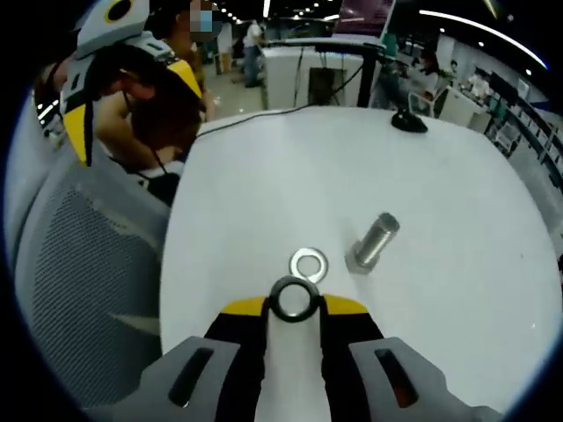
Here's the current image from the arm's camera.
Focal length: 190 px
The estimated depth of the loose washer at (309,264) from the camera is 6.7 in.
The 3D distance between point (425,169) and point (370,259) comes to 9.0 in.
The scene depth at the bolt at (372,242) is 5.0 in.
